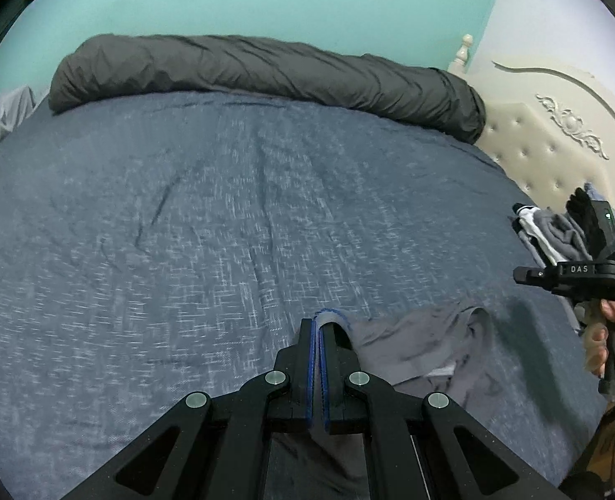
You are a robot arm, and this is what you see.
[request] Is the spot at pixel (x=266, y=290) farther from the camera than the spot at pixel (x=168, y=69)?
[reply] no
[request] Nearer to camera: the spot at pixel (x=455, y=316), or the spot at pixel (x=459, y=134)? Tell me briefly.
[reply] The spot at pixel (x=455, y=316), it seems.
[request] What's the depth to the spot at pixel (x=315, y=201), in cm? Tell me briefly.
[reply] The camera is 38.5cm from the spot at pixel (x=315, y=201).
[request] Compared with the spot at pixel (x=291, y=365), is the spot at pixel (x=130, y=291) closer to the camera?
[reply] no
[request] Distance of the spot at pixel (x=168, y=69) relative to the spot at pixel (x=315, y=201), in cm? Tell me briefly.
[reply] That's roughly 66.3cm.
